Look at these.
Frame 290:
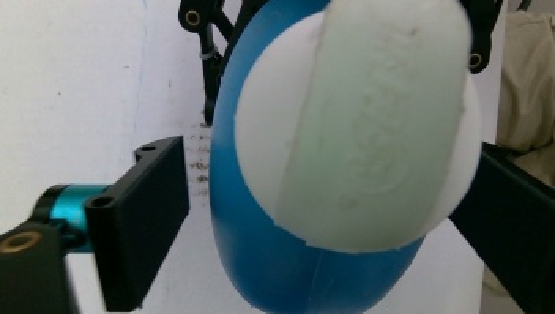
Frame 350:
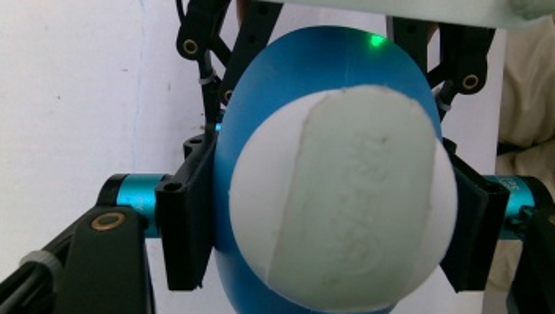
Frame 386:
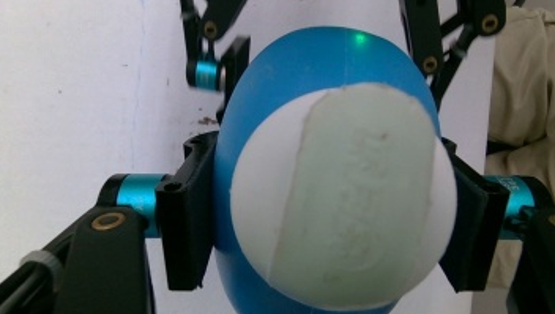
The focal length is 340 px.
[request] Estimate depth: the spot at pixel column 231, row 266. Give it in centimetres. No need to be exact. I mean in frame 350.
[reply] 9 centimeters
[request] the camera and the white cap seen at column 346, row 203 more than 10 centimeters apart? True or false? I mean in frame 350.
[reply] false
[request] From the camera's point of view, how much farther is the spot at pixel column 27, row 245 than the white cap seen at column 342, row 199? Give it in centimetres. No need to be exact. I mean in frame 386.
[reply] 24 centimeters
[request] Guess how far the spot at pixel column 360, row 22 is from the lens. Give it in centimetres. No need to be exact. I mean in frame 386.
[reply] 29 centimeters
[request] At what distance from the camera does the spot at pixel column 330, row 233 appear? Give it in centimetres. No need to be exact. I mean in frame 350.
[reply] 6 centimeters
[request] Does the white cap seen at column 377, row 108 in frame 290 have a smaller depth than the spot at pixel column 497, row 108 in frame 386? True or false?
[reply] true
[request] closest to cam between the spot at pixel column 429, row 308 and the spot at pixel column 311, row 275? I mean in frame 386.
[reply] the spot at pixel column 311, row 275
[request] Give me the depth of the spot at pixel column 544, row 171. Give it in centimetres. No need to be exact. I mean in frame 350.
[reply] 43 centimeters
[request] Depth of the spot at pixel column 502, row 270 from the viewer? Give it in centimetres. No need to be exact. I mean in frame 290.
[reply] 8 centimeters
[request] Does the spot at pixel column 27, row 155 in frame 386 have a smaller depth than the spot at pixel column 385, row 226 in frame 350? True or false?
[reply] false
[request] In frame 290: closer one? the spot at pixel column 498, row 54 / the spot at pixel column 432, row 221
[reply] the spot at pixel column 432, row 221
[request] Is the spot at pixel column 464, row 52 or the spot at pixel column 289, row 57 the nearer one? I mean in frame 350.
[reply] the spot at pixel column 289, row 57
